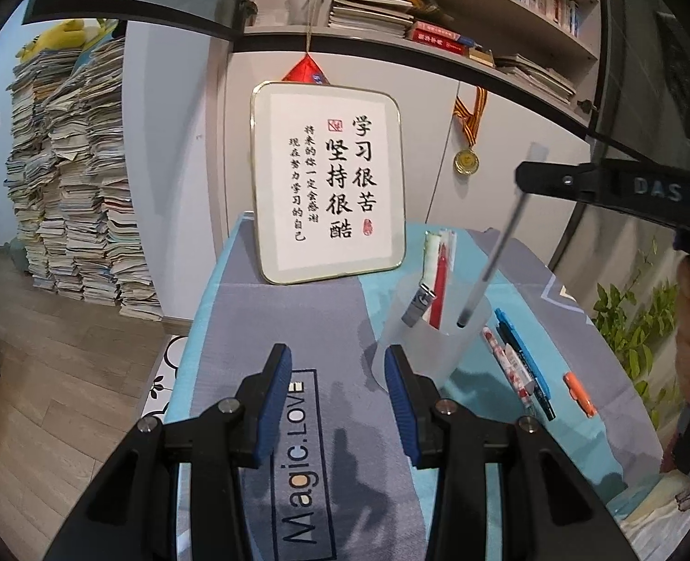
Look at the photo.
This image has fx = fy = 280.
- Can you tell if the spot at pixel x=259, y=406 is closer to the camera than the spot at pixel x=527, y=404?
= yes
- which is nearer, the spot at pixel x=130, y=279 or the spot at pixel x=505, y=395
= spot at pixel x=505, y=395
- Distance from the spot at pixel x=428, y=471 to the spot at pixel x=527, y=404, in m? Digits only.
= 0.13
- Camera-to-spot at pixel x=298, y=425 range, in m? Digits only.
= 0.19
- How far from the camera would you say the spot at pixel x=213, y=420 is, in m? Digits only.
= 0.07
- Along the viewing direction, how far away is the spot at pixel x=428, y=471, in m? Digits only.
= 0.17
